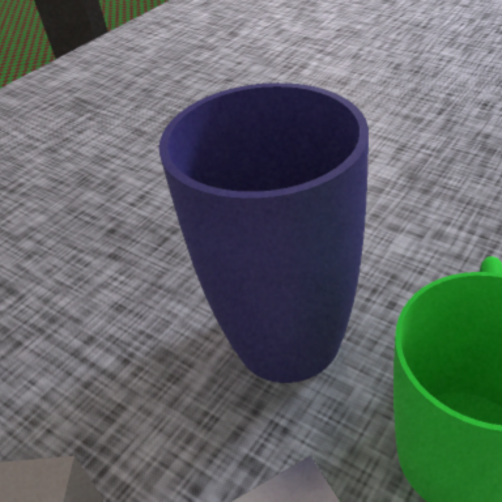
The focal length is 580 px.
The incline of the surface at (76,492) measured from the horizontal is 90 degrees.
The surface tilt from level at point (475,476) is 87 degrees.
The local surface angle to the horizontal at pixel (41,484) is 0 degrees.
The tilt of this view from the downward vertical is 47 degrees.
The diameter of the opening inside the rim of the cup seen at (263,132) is 0.084 meters.
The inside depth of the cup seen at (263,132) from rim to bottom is 0.142 meters.
